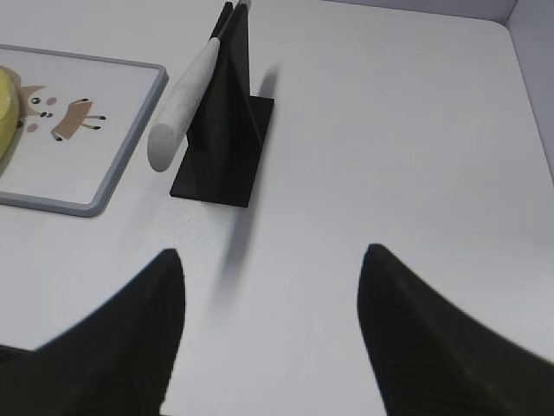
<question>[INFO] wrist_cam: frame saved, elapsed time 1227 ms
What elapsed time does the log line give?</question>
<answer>1227 ms</answer>
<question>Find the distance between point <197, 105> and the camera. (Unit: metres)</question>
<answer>About 0.306m</answer>
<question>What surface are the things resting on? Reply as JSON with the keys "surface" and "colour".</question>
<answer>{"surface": "flat tabletop", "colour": "white"}</answer>
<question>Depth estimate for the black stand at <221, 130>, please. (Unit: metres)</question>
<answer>About 0.378m</answer>
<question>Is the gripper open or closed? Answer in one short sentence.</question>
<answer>The gripper is open.</answer>
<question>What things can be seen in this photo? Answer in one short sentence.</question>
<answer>There is a black stand with a long pale object on it, a grey-rimmed tray with a cartoon animal picture, part of a yellow object, and two dark gripper fingers.</answer>
